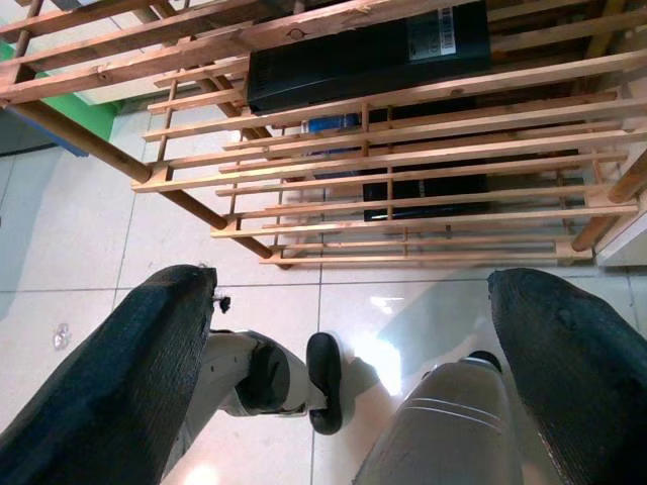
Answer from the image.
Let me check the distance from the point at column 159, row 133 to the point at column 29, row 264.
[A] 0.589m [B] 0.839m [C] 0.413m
[B]
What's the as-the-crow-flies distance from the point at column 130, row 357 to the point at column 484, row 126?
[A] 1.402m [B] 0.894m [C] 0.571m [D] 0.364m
[D]
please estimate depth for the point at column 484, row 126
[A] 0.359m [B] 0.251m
[A]
